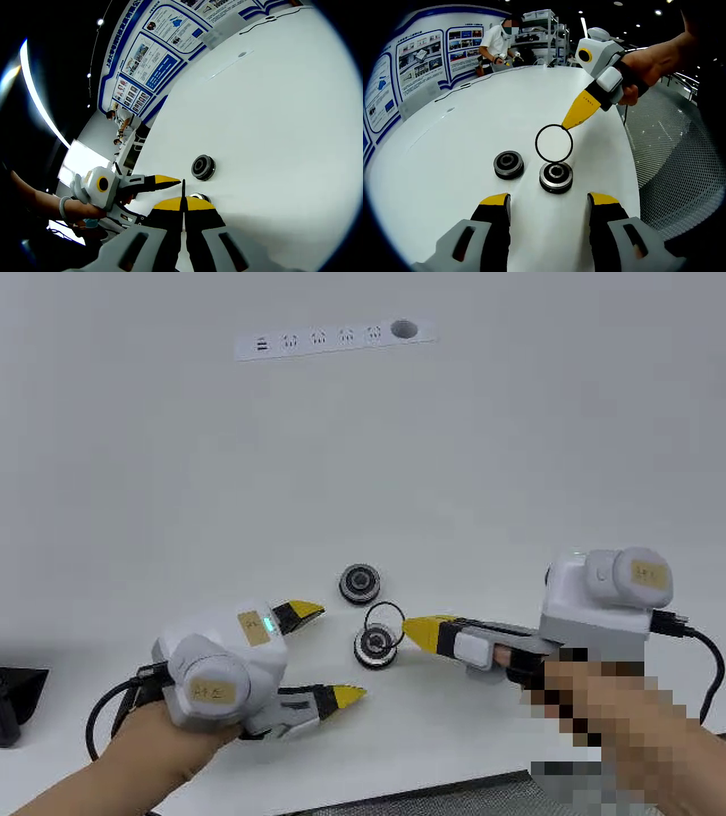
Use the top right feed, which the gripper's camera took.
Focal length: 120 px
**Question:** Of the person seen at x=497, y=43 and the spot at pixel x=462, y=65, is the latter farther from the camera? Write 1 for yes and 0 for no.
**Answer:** 1

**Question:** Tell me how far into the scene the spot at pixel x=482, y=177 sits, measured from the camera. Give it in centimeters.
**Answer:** That's 15.4 cm.

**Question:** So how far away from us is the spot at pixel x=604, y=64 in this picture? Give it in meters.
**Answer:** Estimated at 0.149 m.

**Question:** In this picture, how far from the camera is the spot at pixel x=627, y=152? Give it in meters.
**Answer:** I'd say 0.195 m.

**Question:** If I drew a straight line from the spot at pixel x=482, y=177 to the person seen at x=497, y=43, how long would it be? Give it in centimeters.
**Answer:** Roughly 166.5 cm in a straight line.

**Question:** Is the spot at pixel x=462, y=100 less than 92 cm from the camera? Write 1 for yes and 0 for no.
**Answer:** 1

